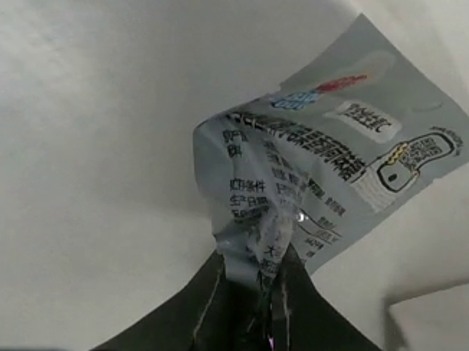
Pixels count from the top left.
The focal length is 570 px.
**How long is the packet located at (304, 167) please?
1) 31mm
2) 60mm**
2

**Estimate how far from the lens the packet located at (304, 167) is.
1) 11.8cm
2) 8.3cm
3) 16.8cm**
1

